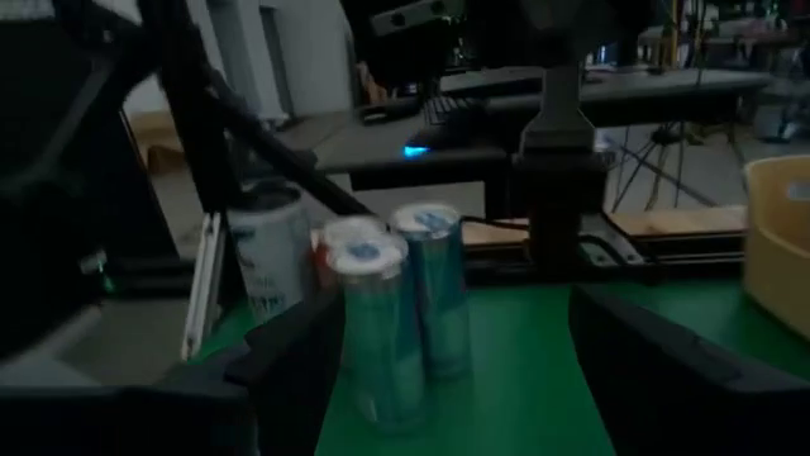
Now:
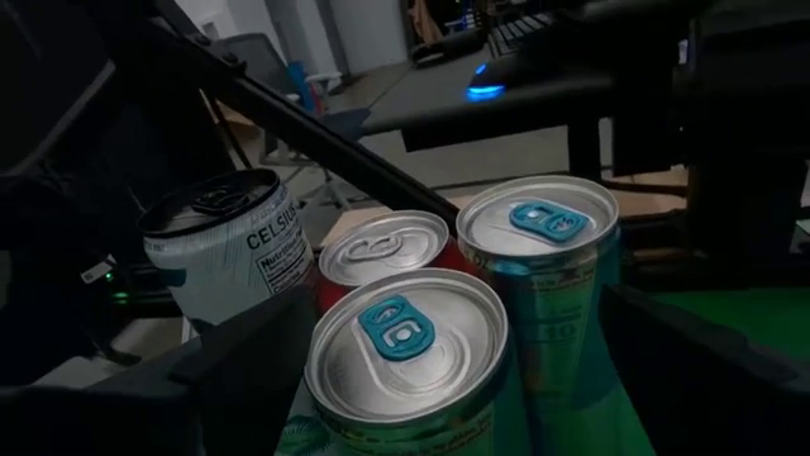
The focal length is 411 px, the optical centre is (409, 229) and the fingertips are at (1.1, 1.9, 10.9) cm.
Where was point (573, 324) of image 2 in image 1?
[439, 265]
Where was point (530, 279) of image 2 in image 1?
[421, 242]
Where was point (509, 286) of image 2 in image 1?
[412, 246]
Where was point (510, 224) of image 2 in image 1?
[414, 221]
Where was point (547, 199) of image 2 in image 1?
[431, 211]
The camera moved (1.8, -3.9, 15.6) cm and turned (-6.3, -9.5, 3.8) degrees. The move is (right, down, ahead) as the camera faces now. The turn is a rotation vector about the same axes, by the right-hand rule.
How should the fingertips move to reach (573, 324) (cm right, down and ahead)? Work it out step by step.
Same point in image 1: (439, 265)
Lens distortion: small
With the camera's turn undone = (439, 265) rotated by (6.3, 9.5, -3.8) degrees = (510, 216)
Disparity in y = 216 - 324 = -108 px
Pixels from centre = 216 - 229 = -13 px
Depth = (focal length * move down - pixels from centre * move ahead) / disparity = (411 * (-3.9) - (-13) * 15.6) / (-108) = (-1602.9 - (-202.8)) / (-108) = -1400.1 / (-108) = 13.0 cm
Right of the camera = (x - centre x) * depth / focal length = (573 - 409) * 13.0 / 411 = 5.2 cm
Down from the camera = (y - centre y) * depth / focal length = (324 - 229) * 13.0 / 411 = 3.0 cm
From the fingertips = (right, down, depth) - fingertips = (5.2, 3.0, 13.0) - (1.1, 1.9, 10.9) = (4.1, 1.1, 2.1) cm
Between the fingers? no
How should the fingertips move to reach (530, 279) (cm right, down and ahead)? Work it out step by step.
Same point in image 1: (421, 242)
Lens distortion: small
With the camera's turn undone = (421, 242) rotated by (6.3, 9.5, -3.8) degrees = (490, 193)
Disparity in y = 193 - 279 = -86 px
Pixels from centre = 193 - 229 = -36 px
Depth = (focal length * move down - pixels from centre * move ahead) / disparity = (411 * (-3.9) - (-36) * 15.6) / (-86) = (-1602.9 - (-561.6)) / (-86) = -1041.3 / (-86) = 12.1 cm
Right of the camera = (x - centre x) * depth / focal length = (530 - 409) * 12.1 / 411 = 3.6 cm
Down from the camera = (y - centre y) * depth / focal length = (279 - 229) * 12.1 / 411 = 1.5 cm
From the fingertips = (right, down, depth) - fingertips = (3.6, 1.5, 12.1) - (1.1, 1.9, 10.9) = (2.5, -0.4, 1.2) cm
Between the fingers? maybe
